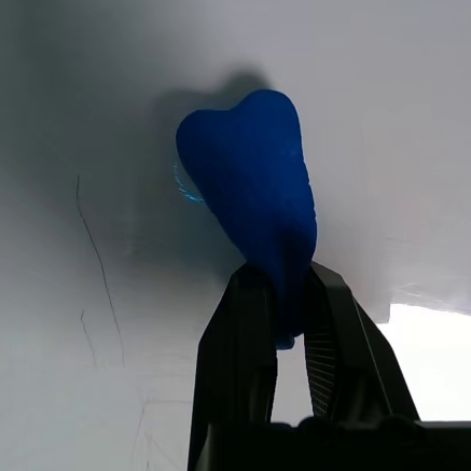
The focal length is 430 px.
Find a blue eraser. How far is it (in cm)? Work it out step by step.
Pixel: (240, 153)
Opposite edges: (230, 110), (301, 325)
Size in the image = √((301 - 230)² + (325 - 110)²) = 226 px
Physical size ≈ 6.3 cm
Depth = focal length × physical size / size in the image = 430 × 6.3 / 226 = 12.0 cm
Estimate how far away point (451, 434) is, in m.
0.067
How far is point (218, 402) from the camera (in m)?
0.075
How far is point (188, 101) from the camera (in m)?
0.127
